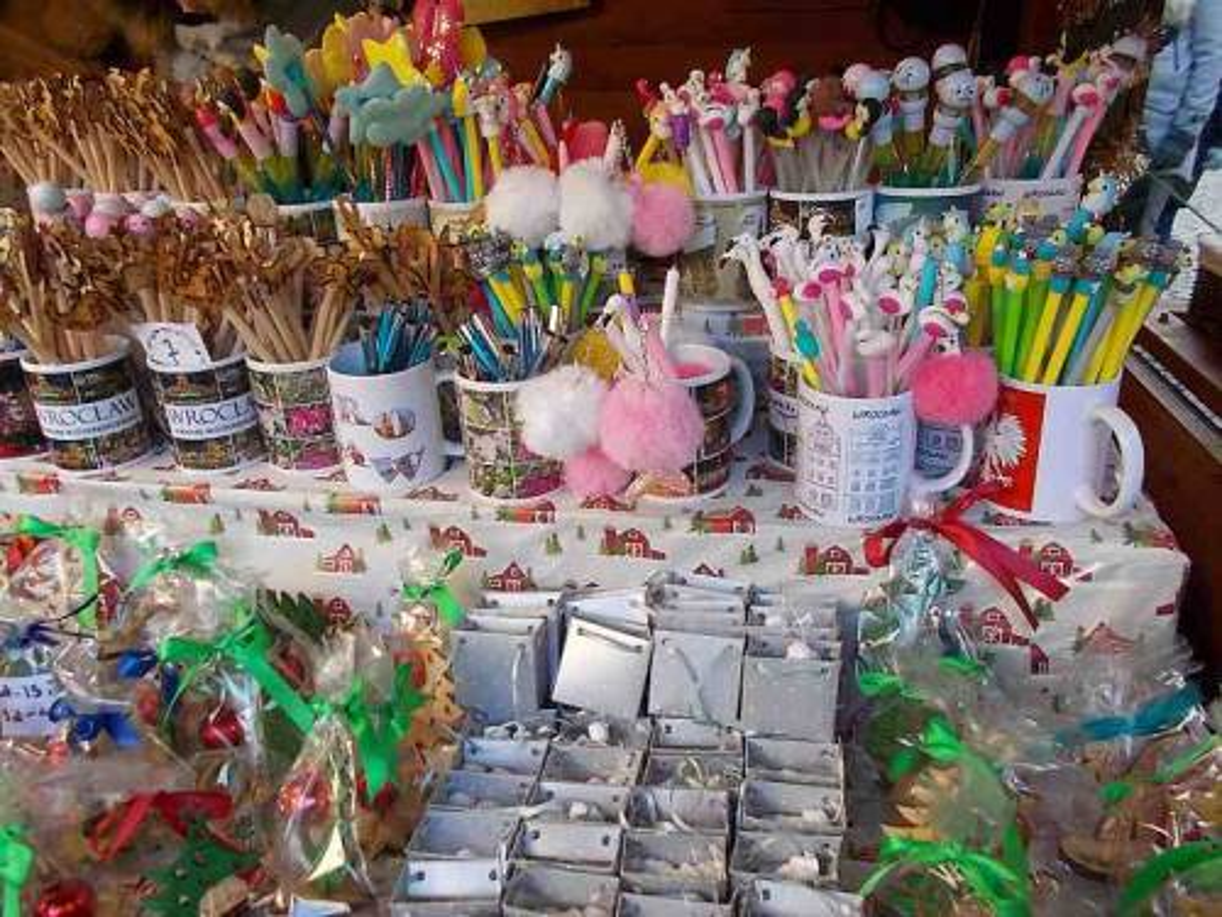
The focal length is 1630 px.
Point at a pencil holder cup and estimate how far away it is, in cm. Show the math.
Pixel: (861, 458)
Edge pixels: (797, 443), (959, 480)
Size in pixels = sqrt((959 - 797)**2 + (480 - 443)**2) = 166 px
Actual size ~ 11.1 cm
Depth = focal length * actual size / size in pixels = 1630 * 11.1 / 166 = 109.0 cm
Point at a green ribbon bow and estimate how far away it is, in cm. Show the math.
Pixel: (245, 659)
Edge pixels: (169, 637), (314, 712)
Size in pixels = sqrt((314 - 169)**2 + (712 - 637)**2) = 163 px
Actual size ~ 10.9 cm
Depth = focal length * actual size / size in pixels = 1630 * 10.9 / 163 = 109.0 cm
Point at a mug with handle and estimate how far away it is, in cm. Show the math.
Pixel: (1061, 451)
Edge pixels: (988, 441), (1145, 465)
Size in pixels = sqrt((1145 - 988)**2 + (465 - 441)**2) = 159 px
Actual size ~ 10.6 cm
Depth = focal length * actual size / size in pixels = 1630 * 10.6 / 159 = 108.7 cm
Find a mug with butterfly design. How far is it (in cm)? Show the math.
Pixel: (389, 424)
Edge pixels: (350, 346), (419, 487)
Size in pixels = sqrt((419 - 350)**2 + (487 - 346)**2) = 157 px
Actual size ~ 11.3 cm
Depth = focal length * actual size / size in pixels = 1630 * 11.3 / 157 = 117.3 cm
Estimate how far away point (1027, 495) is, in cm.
110.7
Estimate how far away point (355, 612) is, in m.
1.237
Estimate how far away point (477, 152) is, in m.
1.245
